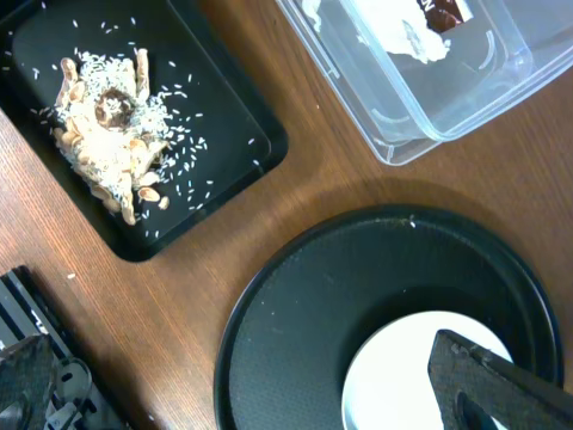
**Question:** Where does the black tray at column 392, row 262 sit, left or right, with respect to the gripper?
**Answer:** right

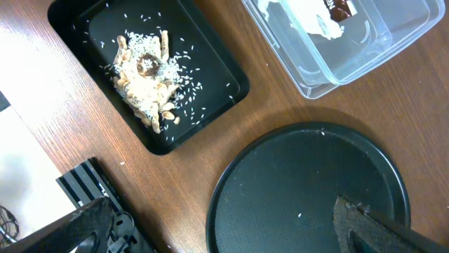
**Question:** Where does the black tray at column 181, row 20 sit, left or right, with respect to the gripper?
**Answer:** left

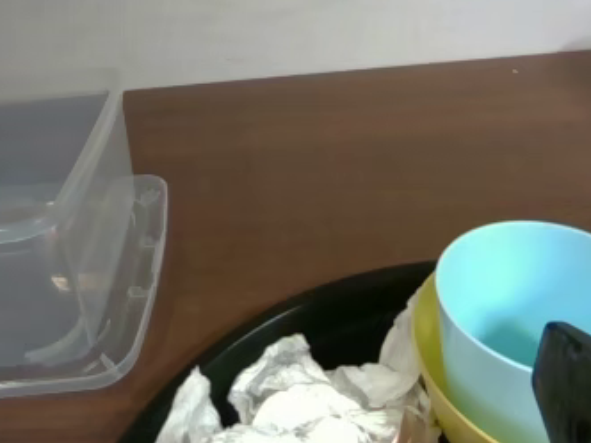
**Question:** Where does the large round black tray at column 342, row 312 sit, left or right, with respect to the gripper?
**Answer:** right

